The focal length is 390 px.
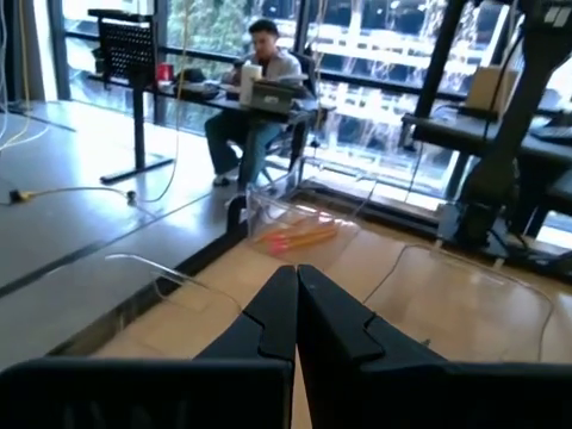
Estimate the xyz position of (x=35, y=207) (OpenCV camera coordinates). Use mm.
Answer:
(-1618, -42, 2371)

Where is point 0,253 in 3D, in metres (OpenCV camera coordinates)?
(-1.479, 0.201, 1.887)

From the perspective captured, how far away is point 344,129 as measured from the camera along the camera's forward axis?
128.08 inches

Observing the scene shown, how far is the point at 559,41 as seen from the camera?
623mm

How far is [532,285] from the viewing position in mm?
684

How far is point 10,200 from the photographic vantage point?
240.1 cm

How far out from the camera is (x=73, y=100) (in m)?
4.583

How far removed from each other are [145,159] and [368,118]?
1.969 meters

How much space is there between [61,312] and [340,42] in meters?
2.653

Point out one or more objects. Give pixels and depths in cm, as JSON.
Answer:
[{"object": "person", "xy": [265, 45], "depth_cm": 245.7}]

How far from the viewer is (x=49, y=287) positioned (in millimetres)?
1698

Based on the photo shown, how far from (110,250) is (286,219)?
1635mm

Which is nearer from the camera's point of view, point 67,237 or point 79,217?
point 67,237

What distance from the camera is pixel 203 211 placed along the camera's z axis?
2.671 meters

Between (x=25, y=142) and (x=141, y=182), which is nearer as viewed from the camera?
(x=141, y=182)

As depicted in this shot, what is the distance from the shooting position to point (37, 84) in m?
4.135

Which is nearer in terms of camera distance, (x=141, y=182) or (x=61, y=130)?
(x=141, y=182)

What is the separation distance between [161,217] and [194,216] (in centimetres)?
22.2
